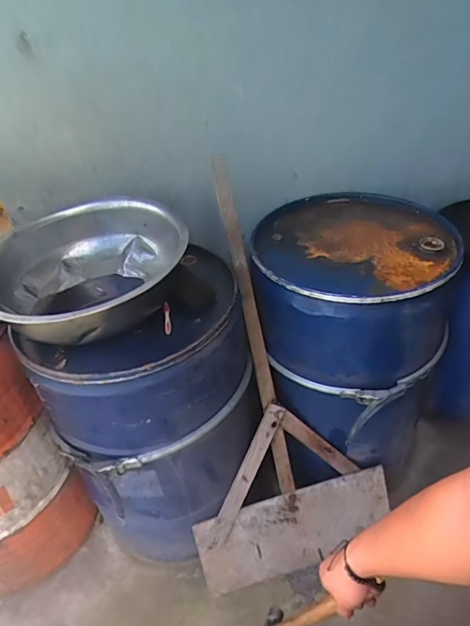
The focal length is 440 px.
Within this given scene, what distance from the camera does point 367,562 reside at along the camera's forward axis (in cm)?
55.3

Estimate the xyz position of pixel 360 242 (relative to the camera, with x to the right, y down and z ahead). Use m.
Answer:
(0.331, -0.187, 1.152)

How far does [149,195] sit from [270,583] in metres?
1.30

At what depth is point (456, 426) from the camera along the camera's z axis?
1627 mm

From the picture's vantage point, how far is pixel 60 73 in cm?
110.6

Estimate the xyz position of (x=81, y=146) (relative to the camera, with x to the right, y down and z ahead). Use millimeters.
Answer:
(-452, -490, 1287)

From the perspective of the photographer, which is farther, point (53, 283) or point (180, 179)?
point (180, 179)

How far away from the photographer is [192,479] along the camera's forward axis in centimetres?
113.3

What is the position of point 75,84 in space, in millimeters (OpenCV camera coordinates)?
(-416, -595, 1136)

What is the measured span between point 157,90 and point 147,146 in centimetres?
21.1

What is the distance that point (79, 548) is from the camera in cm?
146.6

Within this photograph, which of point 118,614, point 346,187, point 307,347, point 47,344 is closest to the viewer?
point 47,344

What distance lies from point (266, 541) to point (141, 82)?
4.398 feet

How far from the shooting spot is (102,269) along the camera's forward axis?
1.20 metres

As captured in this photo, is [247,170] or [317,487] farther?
[247,170]

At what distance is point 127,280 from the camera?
1195mm

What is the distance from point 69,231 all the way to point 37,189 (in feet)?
0.55

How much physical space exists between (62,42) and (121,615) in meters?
1.56

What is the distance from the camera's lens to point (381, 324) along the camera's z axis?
101.8 centimetres

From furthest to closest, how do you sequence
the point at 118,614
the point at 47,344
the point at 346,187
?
1. the point at 346,187
2. the point at 118,614
3. the point at 47,344

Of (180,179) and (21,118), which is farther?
(180,179)

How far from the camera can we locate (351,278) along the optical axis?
107.0 cm

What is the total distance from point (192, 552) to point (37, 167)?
3.978ft
